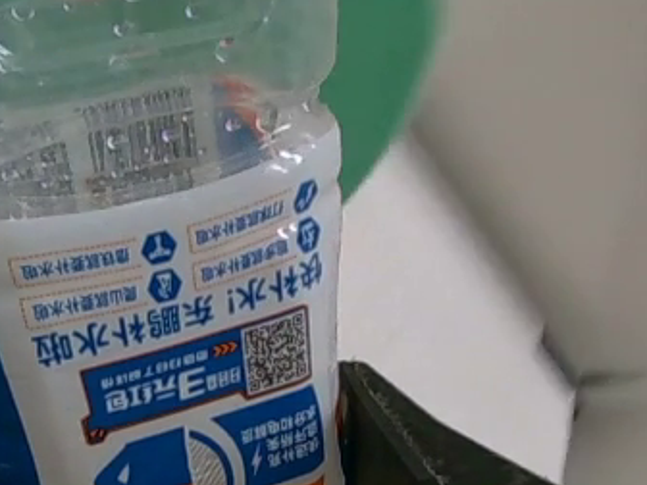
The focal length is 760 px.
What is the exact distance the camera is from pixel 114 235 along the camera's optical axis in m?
0.091

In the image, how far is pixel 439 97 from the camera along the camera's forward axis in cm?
80.9

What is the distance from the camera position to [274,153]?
102 millimetres

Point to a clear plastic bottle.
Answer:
(143, 380)

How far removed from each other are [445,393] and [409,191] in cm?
21.0

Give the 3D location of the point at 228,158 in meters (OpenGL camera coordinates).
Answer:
(-0.013, 0.011, -0.100)

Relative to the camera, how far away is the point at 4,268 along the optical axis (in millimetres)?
87

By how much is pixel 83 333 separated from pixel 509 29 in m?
0.692

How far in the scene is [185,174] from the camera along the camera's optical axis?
0.317 ft

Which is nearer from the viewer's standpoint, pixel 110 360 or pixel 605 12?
pixel 110 360

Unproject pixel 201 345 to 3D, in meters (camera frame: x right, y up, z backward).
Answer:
(-0.016, -0.014, -0.100)

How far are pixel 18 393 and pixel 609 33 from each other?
27.46 inches

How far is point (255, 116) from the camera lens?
0.108 m

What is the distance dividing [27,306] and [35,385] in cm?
1.1

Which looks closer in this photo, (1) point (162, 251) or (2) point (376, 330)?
(1) point (162, 251)

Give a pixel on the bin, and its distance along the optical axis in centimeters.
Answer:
[384, 14], 36.9 centimeters

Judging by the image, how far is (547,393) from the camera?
97.5 centimetres

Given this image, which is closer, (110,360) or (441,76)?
(110,360)

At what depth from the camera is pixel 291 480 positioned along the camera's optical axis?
0.116 metres
